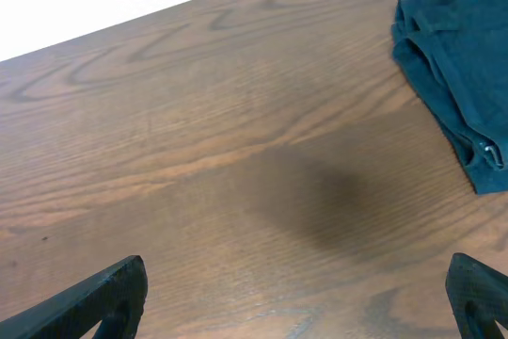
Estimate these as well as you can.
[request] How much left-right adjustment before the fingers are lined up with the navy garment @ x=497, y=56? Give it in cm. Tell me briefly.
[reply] It's 22.6 centimeters to the right.
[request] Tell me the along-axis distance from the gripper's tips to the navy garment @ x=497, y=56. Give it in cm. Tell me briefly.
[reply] About 29.2 centimeters.
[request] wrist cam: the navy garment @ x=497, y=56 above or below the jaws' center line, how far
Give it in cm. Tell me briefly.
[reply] A correction of 4.4 centimeters up.
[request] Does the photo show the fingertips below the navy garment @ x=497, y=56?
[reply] Yes.
